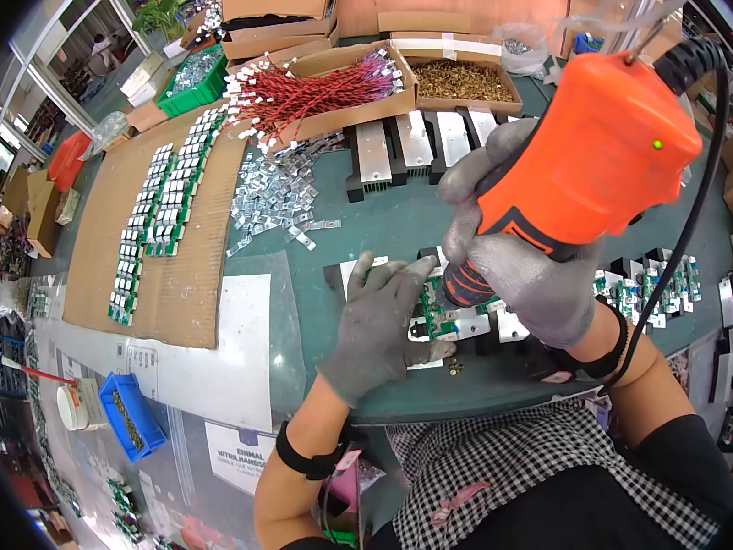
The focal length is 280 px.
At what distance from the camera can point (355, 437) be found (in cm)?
29.1

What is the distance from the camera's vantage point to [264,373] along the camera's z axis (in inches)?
13.64

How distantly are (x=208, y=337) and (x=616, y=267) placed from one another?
25.08 inches

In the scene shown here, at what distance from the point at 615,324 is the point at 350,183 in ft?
1.140

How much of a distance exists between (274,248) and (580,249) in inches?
14.76

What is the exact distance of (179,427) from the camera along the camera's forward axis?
33.4 cm

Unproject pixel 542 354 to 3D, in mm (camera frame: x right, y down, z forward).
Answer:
(156, 73, 209)

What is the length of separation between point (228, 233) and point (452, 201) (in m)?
0.389

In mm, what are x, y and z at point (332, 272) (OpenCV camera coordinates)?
(-41, -2, 340)

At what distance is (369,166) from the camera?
37.6 centimetres

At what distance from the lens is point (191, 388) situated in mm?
347

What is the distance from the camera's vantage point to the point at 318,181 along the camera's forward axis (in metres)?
0.414

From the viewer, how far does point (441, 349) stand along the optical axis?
27.6 centimetres

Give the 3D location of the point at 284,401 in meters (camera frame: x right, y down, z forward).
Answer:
(-0.108, 0.167, 0.334)

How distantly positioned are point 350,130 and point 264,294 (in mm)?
277

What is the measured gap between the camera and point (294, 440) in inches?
9.36

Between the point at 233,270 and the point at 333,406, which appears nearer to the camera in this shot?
the point at 333,406

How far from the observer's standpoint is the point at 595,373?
177 millimetres

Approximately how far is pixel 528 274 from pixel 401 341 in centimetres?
18.2
